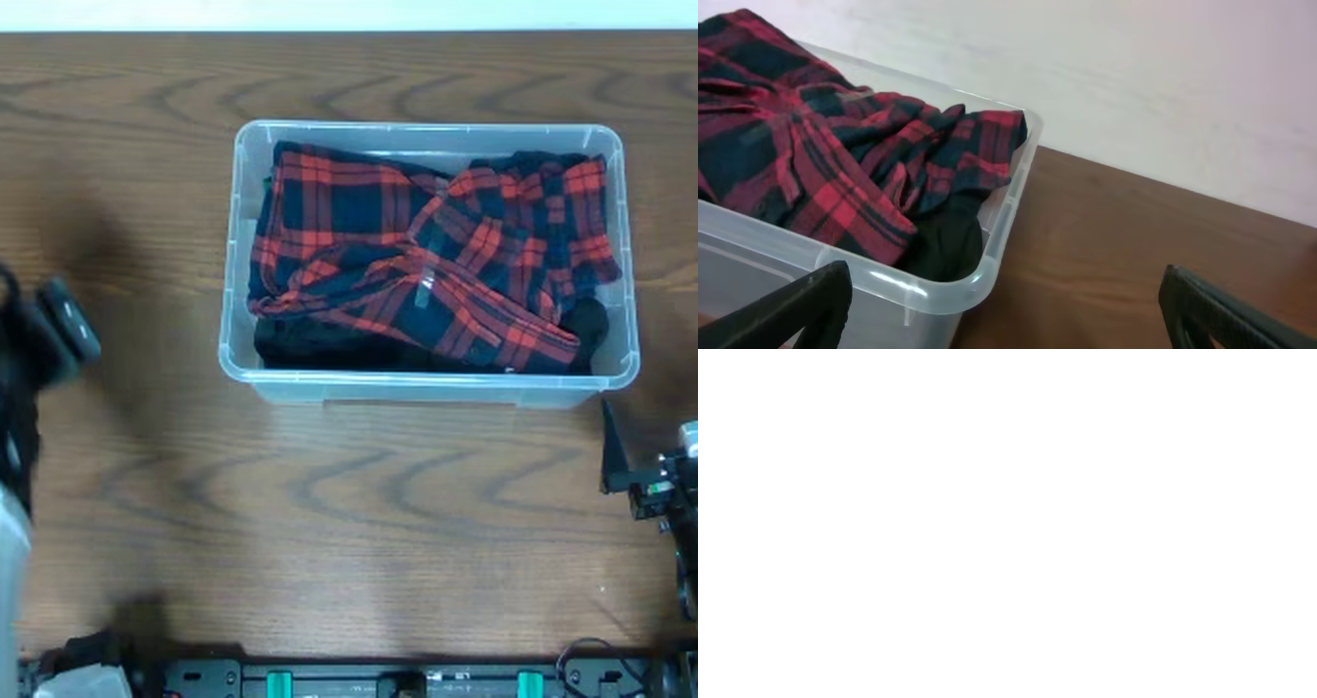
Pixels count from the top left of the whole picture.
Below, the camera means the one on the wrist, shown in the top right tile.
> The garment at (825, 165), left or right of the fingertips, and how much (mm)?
It's 117 millimetres to the left.
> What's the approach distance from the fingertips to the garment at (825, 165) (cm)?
The garment at (825, 165) is 11.3 centimetres ahead.
